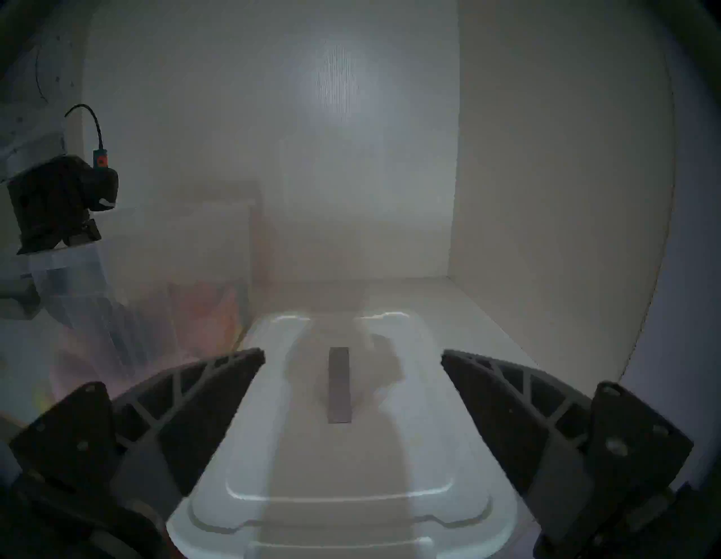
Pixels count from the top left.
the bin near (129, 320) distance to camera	21.0 centimetres
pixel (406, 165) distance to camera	64.4 centimetres
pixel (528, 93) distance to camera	35.4 centimetres
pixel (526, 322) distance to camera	41.2 centimetres
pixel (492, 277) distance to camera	51.2 centimetres
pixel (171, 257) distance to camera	25.3 centimetres
